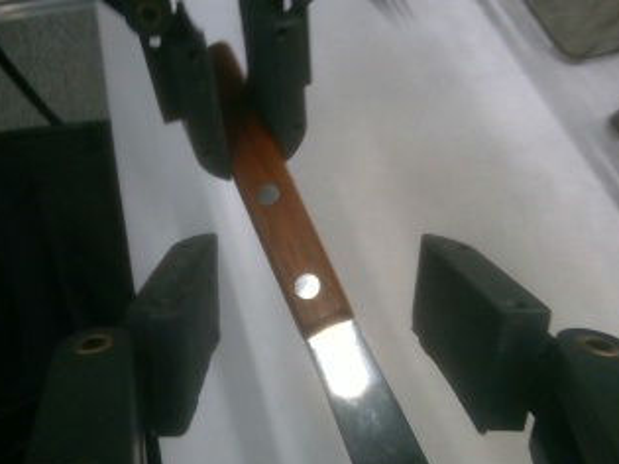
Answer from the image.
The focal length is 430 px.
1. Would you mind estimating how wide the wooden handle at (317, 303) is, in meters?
Probably around 0.013 meters.
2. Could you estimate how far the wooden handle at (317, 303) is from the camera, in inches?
Estimated at 3.7 inches.
